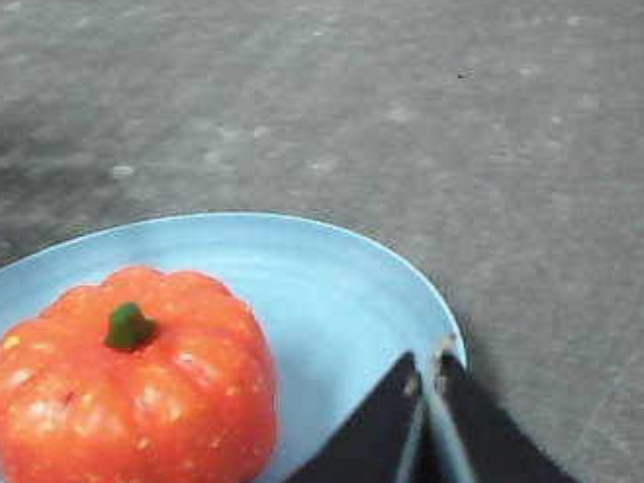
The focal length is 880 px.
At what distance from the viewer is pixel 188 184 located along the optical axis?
439mm

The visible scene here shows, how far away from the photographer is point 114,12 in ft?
2.17

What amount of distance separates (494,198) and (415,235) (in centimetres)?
4.4

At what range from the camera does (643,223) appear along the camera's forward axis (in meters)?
0.36

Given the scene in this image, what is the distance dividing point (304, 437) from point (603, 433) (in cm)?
9.6

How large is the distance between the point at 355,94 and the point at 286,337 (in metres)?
0.21

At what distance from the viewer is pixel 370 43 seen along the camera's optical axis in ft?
1.84

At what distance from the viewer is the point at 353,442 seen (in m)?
0.10

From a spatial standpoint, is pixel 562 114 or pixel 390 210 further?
pixel 562 114

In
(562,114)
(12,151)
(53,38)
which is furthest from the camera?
(53,38)

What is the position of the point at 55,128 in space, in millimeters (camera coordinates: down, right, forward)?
(-63, -146, 508)

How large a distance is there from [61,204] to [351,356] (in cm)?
19.0

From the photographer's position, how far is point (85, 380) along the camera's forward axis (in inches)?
9.59

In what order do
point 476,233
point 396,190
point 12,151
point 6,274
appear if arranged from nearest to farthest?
point 6,274 < point 476,233 < point 396,190 < point 12,151

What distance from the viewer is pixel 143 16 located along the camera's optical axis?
0.65 metres

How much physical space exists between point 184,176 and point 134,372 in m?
0.21

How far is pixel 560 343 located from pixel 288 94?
257mm

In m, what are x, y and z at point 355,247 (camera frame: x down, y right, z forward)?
(0.002, 0.013, 0.338)

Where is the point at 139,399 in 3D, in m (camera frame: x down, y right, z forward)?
(0.041, -0.047, 0.240)

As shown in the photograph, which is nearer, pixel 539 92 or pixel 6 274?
pixel 6 274

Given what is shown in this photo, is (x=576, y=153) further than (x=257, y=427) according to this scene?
Yes

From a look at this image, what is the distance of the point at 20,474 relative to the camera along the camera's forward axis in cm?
24.3

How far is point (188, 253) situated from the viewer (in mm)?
362
